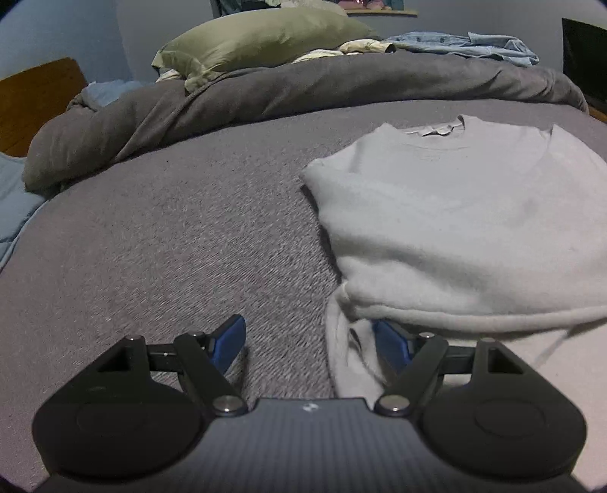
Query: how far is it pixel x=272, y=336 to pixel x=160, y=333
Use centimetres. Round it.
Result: The distance is about 10 centimetres.
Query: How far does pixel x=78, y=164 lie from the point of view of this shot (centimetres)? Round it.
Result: It's about 58 centimetres away.
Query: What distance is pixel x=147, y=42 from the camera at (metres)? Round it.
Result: About 1.60 metres from the camera.
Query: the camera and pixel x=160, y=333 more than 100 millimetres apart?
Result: yes
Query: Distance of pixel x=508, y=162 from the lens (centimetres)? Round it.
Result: It's roughly 31 centimetres from the lens.
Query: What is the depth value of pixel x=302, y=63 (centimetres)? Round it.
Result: 58 centimetres or so.
